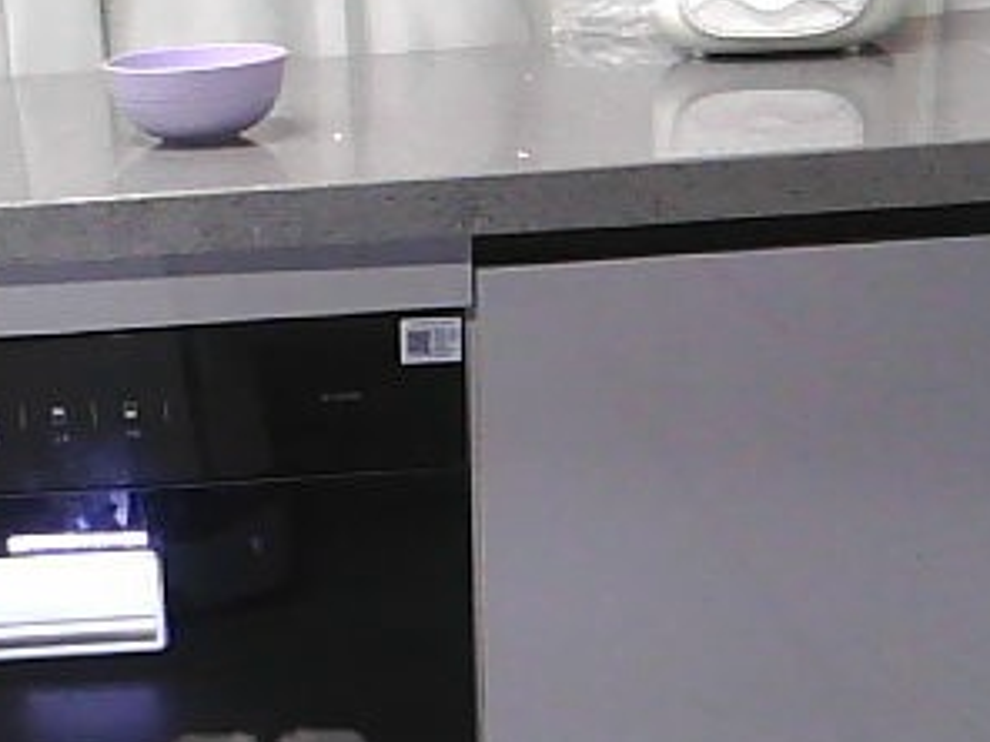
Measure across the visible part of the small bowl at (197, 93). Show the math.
Physical span ≈ 11.4 cm
Opposite edges: (112, 93), (275, 93)
Span in pixels = 275 - 112 = 163 px
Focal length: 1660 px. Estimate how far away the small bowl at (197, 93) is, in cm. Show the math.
Distance = focal length * physical span / span in pixels = 1660 * 11.4 / 163 = 116.1 cm
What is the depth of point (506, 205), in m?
1.017
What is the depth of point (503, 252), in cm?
104.5
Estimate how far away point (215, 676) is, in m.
1.154
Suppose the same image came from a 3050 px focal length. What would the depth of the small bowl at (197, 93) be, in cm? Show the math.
Distance = focal length * physical span / span in pixels = 3050 * 11.4 / 163 = 213.3 cm
